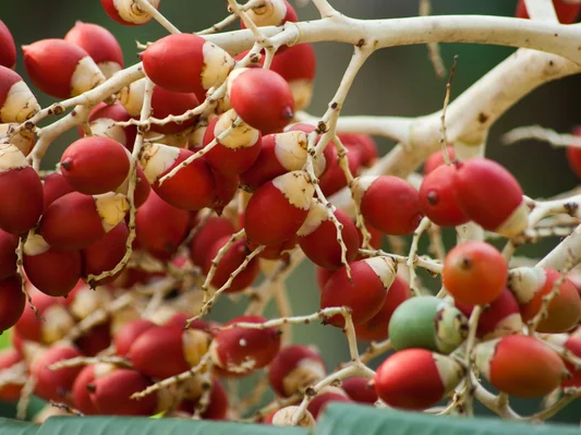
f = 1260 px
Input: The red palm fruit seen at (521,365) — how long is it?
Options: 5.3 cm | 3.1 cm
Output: 3.1 cm
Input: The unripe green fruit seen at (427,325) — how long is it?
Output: 2.6 cm
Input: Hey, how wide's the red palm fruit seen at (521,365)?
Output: 2.0 cm
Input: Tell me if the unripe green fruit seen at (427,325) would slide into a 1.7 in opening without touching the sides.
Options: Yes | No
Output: Yes
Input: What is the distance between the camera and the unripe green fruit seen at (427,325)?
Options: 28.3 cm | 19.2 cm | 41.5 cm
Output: 41.5 cm
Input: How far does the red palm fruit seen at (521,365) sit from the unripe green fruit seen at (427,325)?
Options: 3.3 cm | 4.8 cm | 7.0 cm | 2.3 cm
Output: 3.3 cm
